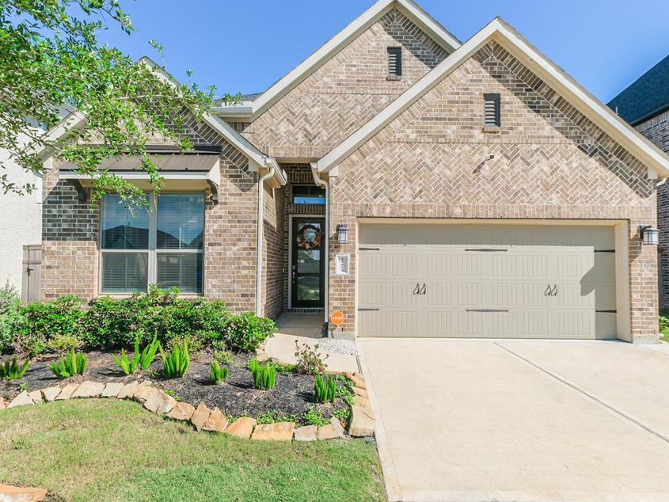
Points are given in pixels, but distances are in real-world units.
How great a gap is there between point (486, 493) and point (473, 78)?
308 inches

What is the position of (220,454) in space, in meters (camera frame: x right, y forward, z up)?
(-0.98, 3.16, -1.75)

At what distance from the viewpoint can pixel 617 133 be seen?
755 cm

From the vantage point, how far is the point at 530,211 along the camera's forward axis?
7724mm

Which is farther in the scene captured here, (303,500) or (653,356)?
(653,356)

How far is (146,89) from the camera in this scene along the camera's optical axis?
15.5ft

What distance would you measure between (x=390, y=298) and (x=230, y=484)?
5695 mm

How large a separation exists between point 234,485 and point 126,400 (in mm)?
2240

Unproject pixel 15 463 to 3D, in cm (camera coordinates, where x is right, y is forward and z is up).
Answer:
(-260, 302, -173)

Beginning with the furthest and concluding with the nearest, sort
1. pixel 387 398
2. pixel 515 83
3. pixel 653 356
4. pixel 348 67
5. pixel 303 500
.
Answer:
1. pixel 348 67
2. pixel 515 83
3. pixel 653 356
4. pixel 387 398
5. pixel 303 500

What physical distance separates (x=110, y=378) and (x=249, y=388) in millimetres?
1919

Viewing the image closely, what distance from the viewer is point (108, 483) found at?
2747mm

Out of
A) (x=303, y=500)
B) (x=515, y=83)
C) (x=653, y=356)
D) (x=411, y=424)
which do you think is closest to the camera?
(x=303, y=500)

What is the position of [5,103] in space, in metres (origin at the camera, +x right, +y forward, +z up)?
(-3.44, 3.88, 1.55)

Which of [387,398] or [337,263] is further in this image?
[337,263]

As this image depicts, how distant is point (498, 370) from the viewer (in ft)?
18.9

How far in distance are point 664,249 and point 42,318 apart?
54.3 ft

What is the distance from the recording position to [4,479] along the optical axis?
2.84m

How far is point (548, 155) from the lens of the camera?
7.73m

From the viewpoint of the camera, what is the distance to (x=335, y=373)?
5.00 metres

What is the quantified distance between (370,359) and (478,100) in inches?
234

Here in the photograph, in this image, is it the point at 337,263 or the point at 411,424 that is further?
the point at 337,263

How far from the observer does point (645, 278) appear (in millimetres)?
7585
